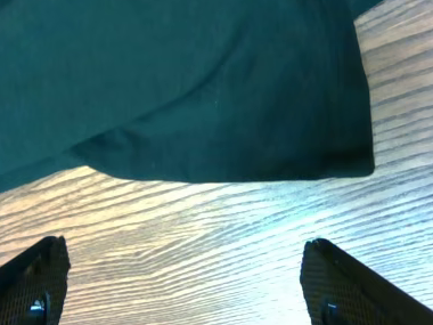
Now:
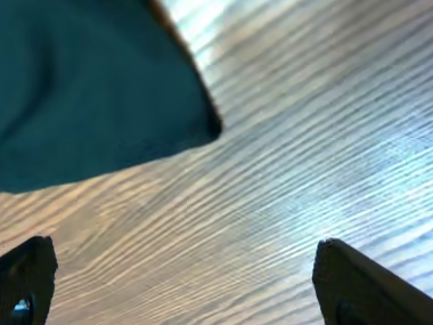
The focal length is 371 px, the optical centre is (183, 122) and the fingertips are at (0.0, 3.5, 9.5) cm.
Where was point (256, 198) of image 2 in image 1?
[376, 243]
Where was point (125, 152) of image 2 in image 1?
[256, 165]
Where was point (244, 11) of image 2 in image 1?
out of view
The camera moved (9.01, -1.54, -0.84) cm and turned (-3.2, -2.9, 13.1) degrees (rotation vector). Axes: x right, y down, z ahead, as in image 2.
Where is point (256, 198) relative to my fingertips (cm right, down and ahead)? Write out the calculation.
In image 1: (376, 243)
Lens distortion: small
Without the rotation = (376, 243) rotated by (3.2, 2.9, -13.1) degrees = (418, 174)
Disparity in x = 418 − 256 = 162 px
Pixels from centre = 418 − 183 = 235 px
Depth = (focal length × move right − pixels from centre × move ahead) / disparity = (371 × 9.01 − 235 × (-0.84)) / 162 = (3342.71 − (-197.4)) / 162 = 3540.11 / 162 = 21.9 cm
Right of the camera = (x − centre x) × depth / focal length = (256 − 183) × 21.9 / 371 = 4.3 cm
Down from the camera = (y − centre y) × depth / focal length = (198 − 122) × 21.9 / 371 = 4.5 cm
Offset = (right, down, depth) − fingertips = (4.3, 4.5, 21.9) − (0.0, 3.5, 9.5) = (4.3, 1.0, 12.4) cm
Between the fingers? no
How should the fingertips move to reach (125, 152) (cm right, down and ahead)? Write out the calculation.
In image 1: (256, 165)
Lens distortion: small
Without the rotation = (256, 165) rotated by (3.2, 2.9, -13.1) degrees = (281, 125)
Disparity in x = 281 − 125 = 156 px
Pixels from centre = 281 − 183 = 98 px
Depth = (focal length × move right − pixels from centre × move ahead) / disparity = (371 × 9.01 − 98 × (-0.84)) / 156 = (3342.71 − (-82.32)) / 156 = 3425.03 / 156 = 22.0 cm
Right of the camera = (x − centre x) × depth / focal length = (125 − 183) × 22.0 / 371 = -3.4 cm
Down from the camera = (y − centre y) × depth / focal length = (152 − 122) × 22.0 / 371 = 1.8 cm
Offset = (right, down, depth) − fingertips = (-3.4, 1.8, 22.0) − (0.0, 3.5, 9.5) = (-3.4, -1.7, 12.5) cm
Between the fingers? no
